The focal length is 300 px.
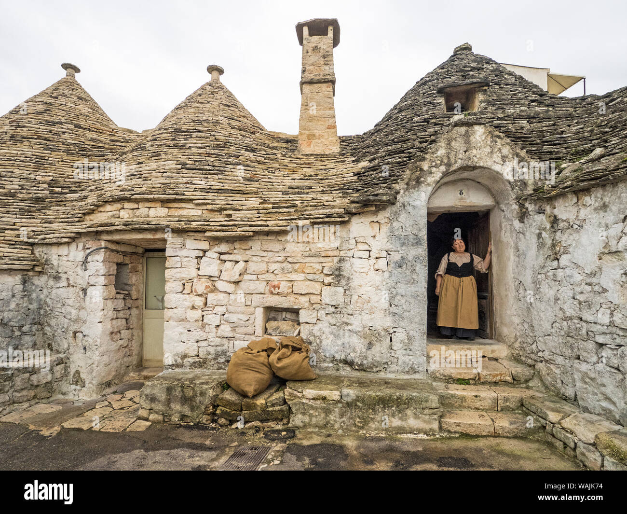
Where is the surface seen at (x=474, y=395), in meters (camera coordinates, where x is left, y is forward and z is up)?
(-2.12, 3.96, -1.82)

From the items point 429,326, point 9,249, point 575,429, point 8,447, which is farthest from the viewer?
point 429,326

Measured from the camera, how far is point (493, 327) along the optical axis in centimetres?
521

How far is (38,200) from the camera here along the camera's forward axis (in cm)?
604

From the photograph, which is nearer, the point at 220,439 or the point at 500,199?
the point at 220,439

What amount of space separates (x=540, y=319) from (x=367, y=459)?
2.98 m

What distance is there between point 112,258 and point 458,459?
586 centimetres

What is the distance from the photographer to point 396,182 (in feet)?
14.8

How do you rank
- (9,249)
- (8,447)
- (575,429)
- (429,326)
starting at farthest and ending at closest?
1. (429,326)
2. (9,249)
3. (8,447)
4. (575,429)

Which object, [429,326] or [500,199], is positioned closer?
[500,199]

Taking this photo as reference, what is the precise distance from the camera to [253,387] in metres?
3.92

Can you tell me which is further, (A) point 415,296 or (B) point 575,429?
(A) point 415,296

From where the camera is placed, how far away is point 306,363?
419 centimetres

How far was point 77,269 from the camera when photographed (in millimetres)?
5191

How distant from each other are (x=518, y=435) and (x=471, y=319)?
182 centimetres

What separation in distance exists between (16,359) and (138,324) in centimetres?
181

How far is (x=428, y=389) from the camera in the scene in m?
3.91

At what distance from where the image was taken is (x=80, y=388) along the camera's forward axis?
519 centimetres

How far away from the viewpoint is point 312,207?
4828 millimetres

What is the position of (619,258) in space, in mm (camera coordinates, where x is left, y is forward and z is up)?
(-3230, 3189, -20)

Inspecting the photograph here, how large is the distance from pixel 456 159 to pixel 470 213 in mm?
2245
